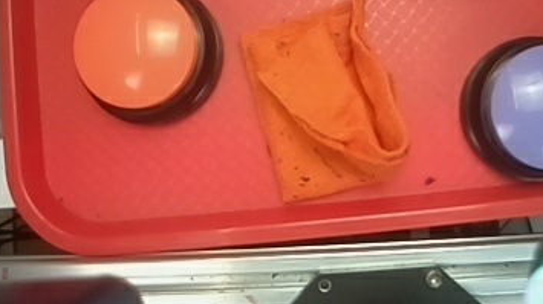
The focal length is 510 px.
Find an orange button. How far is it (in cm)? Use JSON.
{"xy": [143, 48], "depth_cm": 27.6}
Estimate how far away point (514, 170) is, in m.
0.295
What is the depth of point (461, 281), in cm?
28.0
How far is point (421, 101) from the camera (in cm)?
30.9
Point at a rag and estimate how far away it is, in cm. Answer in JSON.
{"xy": [323, 103], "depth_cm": 28.1}
